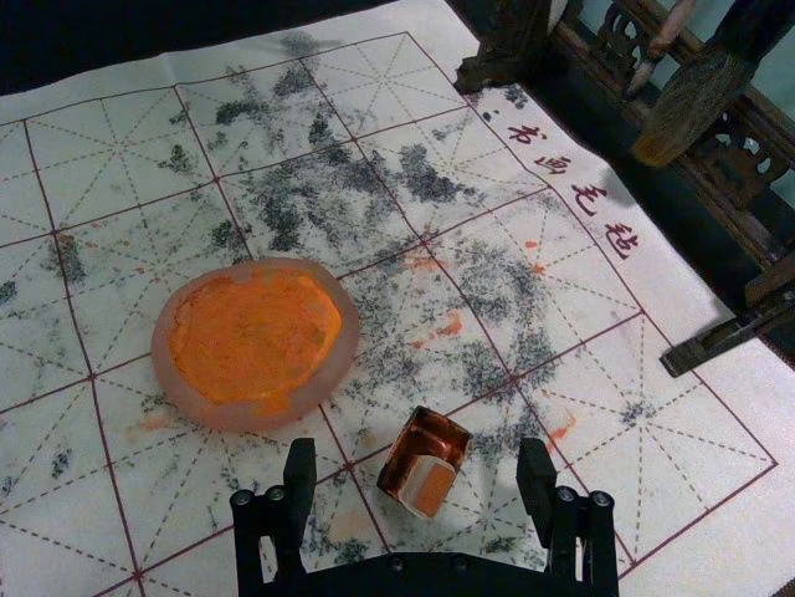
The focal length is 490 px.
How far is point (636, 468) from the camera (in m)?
0.25
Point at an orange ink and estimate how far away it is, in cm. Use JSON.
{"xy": [250, 341], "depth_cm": 24.5}
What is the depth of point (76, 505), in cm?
21.8
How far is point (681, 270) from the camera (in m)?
0.31
